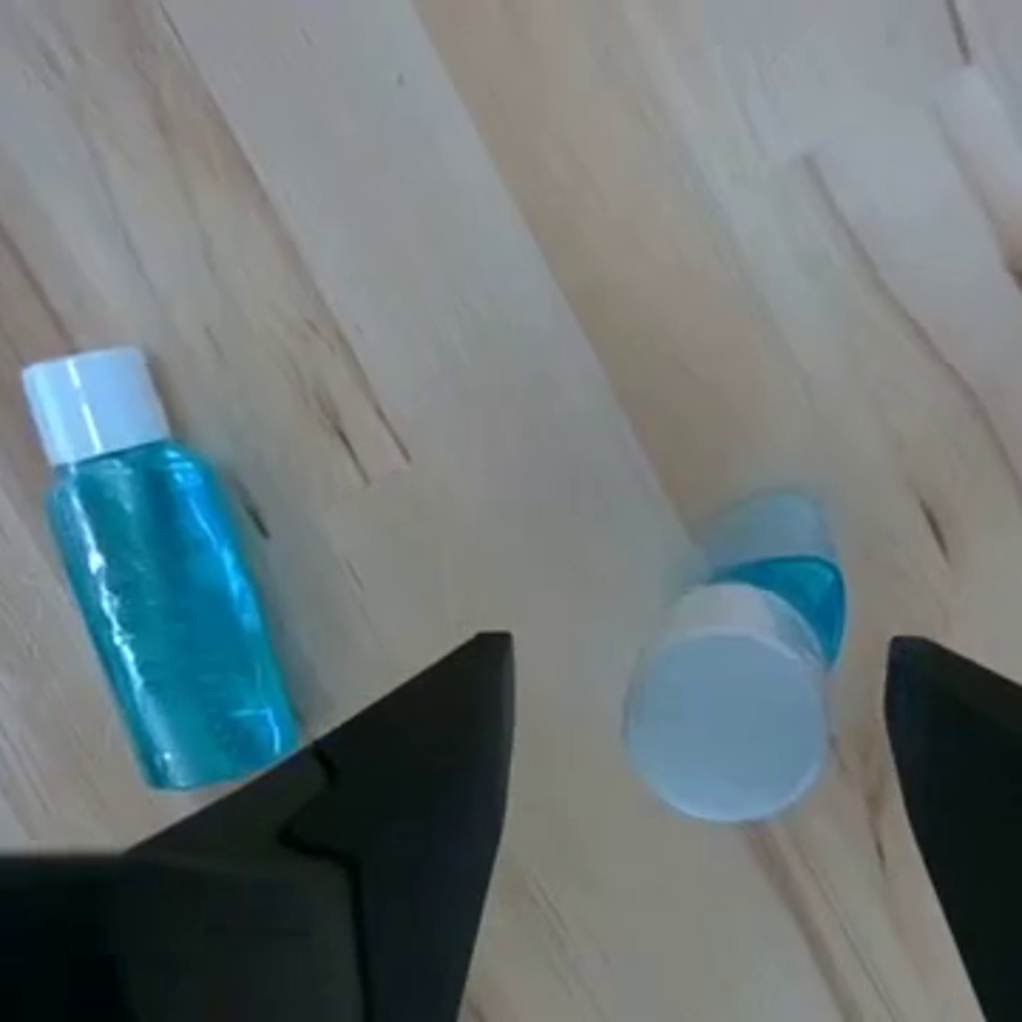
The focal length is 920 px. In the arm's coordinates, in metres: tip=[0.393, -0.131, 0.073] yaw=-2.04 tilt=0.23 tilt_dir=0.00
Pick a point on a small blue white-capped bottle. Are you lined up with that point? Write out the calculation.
Small blue white-capped bottle: at (733, 691)
Going straight down, the gripper lands at: (702, 671)
Offset right in the image ≈ 0.004 m
Offset up in the image ≈ 0.001 m
Image right, in the arm's axes = (cos(yaw), sin(yaw)) = (cos(-2.04), sin(-2.04)) = (-0.452, -0.892)
Image up, in the arm's axes = (-sin(yaw), cos(yaw)) = (0.892, -0.452)
Move = offset right × image right + offset up × image up = 0.004 × (-0.452, -0.892) + 0.001 × (0.892, -0.452) = (-0.001, -0.004) m
New position = tip + move = (0.393, -0.131) + (-0.001, -0.004) = (0.392, -0.135) m
Length of the move = √((-0.001)² + (-0.004)²) = 0.004 m
Lined up (within 0.02 m)? 0.004 < 0.02, so yes
